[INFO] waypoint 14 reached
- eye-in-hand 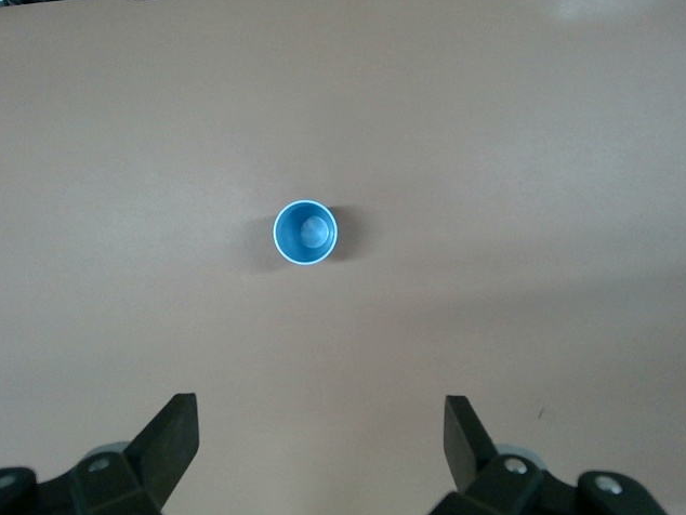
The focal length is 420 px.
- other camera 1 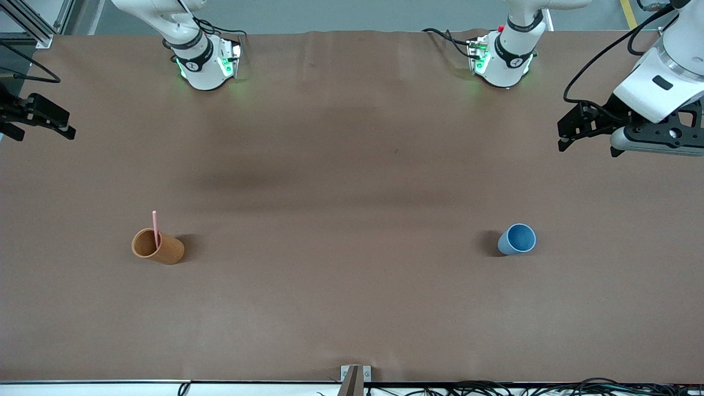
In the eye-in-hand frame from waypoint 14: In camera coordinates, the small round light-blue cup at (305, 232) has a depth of twenty-four inches.
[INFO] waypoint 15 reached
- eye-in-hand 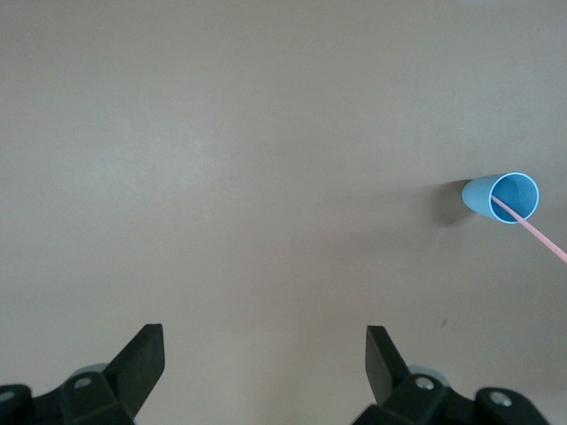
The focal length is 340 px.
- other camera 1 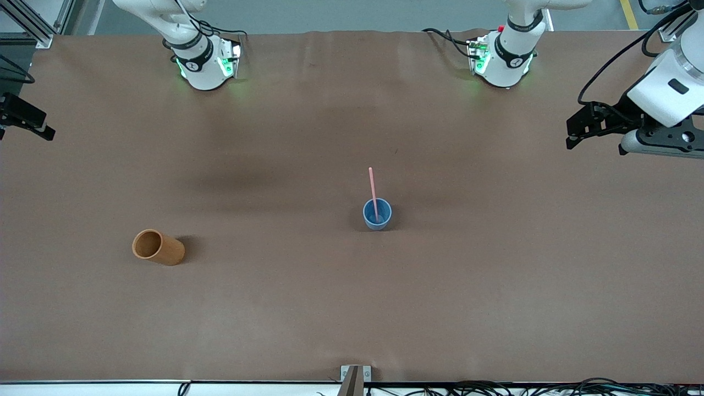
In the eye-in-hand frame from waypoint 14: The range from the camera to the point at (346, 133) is twenty-four inches.
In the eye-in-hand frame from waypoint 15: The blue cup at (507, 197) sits twenty-three inches from the camera.
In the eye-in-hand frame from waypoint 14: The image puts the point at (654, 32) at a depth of twenty-three inches.
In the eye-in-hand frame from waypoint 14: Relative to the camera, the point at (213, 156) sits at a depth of twenty-four inches.
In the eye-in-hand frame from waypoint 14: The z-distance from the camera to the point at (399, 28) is twenty-three inches.
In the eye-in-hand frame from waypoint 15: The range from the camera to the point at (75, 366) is twenty-six inches.
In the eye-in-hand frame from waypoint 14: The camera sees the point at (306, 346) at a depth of twenty-five inches.
